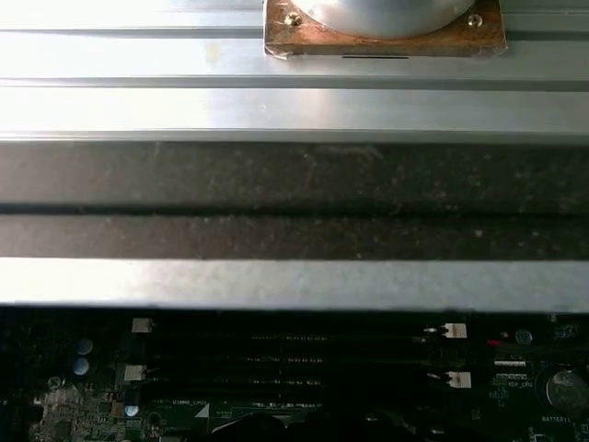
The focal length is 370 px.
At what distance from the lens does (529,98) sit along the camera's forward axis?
0.761 feet

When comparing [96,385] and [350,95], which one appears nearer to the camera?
[96,385]

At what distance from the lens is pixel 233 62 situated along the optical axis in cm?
23.8

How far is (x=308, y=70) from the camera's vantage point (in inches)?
9.29

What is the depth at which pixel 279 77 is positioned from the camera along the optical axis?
9.24 inches

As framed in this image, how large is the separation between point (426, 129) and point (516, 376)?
0.144m

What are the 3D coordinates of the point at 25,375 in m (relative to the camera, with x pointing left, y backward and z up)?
(0.129, -0.173, -0.072)

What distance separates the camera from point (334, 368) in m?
0.172

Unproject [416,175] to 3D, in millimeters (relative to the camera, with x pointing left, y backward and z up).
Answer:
(-14, -41, 6)

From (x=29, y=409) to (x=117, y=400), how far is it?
4.1cm

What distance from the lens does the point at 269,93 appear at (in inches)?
9.12

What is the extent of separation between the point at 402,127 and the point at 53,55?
0.768 ft

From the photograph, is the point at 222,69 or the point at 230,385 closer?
the point at 230,385

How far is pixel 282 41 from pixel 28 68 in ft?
0.550

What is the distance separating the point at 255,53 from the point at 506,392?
0.240 meters

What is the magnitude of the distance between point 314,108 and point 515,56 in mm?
140

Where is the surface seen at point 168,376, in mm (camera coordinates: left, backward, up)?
(59, -171, -71)

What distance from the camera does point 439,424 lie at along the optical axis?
16.6 cm

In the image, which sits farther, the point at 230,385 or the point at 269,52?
the point at 269,52

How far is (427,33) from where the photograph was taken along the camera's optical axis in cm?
23.6

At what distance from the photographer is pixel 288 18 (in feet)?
0.781
